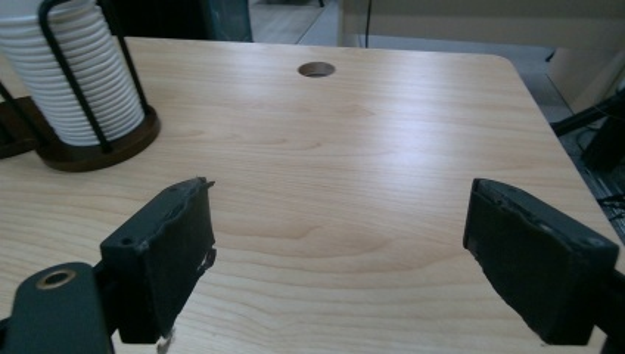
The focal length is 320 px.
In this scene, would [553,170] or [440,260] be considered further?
[553,170]

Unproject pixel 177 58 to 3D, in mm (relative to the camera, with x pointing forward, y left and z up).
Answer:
(463, 194, 172)

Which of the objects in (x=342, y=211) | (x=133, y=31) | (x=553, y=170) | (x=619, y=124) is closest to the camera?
(x=342, y=211)

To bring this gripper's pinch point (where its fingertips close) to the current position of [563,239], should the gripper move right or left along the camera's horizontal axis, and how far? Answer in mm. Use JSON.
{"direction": "right", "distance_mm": 40}

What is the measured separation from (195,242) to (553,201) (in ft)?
0.855

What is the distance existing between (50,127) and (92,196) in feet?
0.379

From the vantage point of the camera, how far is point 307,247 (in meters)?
0.213

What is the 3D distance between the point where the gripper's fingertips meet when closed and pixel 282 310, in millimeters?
101

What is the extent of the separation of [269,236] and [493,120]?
0.256 metres

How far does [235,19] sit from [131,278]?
1.992 metres

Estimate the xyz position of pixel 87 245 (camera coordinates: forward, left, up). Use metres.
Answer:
(0.217, 0.153, -0.047)

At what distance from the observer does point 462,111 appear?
1.104 ft

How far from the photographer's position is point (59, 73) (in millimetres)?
240

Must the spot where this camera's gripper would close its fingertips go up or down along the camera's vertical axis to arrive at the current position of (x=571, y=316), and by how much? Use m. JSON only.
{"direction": "down", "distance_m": 0.021}

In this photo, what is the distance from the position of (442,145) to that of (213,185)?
0.674 ft

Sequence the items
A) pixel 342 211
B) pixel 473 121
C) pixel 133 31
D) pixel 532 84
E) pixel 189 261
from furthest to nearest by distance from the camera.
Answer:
1. pixel 532 84
2. pixel 133 31
3. pixel 473 121
4. pixel 342 211
5. pixel 189 261

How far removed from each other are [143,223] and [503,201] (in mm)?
85

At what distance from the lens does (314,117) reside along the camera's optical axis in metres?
0.333

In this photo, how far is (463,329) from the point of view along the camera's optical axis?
17.1 centimetres

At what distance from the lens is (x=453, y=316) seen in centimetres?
17.6

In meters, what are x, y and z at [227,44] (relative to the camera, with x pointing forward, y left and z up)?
(0.500, 0.131, 0.206)

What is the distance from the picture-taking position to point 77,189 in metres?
0.260

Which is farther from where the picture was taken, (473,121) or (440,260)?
(473,121)

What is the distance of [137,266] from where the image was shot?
62 millimetres

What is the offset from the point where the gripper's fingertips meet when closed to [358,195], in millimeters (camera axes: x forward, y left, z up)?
(135, -28, -8)

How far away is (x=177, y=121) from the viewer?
335 mm

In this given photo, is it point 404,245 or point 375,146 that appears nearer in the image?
point 404,245
